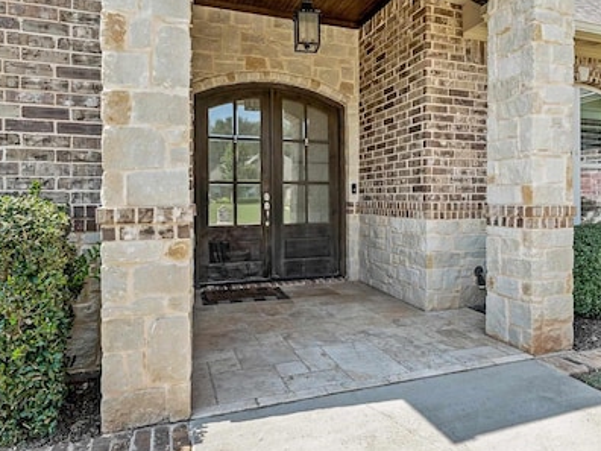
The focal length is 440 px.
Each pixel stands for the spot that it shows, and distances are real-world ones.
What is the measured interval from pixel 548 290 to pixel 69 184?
3.48 metres

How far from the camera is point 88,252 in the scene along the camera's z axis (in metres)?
2.78

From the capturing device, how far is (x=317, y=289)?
17.6ft

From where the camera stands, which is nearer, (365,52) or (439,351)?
(439,351)

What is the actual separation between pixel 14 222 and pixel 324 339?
90.2 inches

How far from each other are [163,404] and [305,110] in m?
4.17

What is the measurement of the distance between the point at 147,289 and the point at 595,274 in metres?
3.62

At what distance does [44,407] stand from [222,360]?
1.13 m

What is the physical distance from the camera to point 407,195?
469 cm

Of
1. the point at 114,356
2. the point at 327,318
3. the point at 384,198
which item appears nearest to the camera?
the point at 114,356

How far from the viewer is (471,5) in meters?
4.21

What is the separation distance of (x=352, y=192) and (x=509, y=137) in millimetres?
2640

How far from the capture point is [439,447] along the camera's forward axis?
2.09m

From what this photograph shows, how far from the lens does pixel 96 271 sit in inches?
111

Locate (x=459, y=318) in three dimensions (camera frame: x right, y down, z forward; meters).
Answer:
(1.50, 0.87, 4.11)

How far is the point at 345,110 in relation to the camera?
18.8 feet

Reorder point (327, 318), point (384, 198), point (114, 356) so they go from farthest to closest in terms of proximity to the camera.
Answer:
point (384, 198), point (327, 318), point (114, 356)

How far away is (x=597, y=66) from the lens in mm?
5279

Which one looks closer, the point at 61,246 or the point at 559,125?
the point at 61,246

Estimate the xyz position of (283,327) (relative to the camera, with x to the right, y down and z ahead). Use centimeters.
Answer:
(-15, 89, 393)

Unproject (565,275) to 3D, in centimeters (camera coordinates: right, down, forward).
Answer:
(198, 37, 322)

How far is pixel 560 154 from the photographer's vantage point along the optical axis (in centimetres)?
315

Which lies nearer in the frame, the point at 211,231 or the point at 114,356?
the point at 114,356
